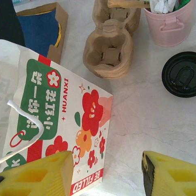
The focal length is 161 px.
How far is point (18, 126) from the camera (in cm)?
16.7
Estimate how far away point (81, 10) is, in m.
0.52
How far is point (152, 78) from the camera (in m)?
0.38
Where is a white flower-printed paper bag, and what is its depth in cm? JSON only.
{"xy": [53, 118], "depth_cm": 21.2}
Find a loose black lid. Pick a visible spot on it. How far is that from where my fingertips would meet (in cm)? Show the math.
Where the fingertips would meet: at (107, 158), depth ≈ 9.3 cm
Loose black lid: at (186, 74), depth ≈ 32.8 cm
Forward = object depth − fingertip depth = 32.8 − 9.3 = 23.5 cm
Right of the fingertips ≈ 16.7 cm
Down from the fingertips ≈ -8.4 cm
Total distance = √(forward² + right² + down²) = √(23.5² + 16.7² + (-8.4)²) = 30.0 cm
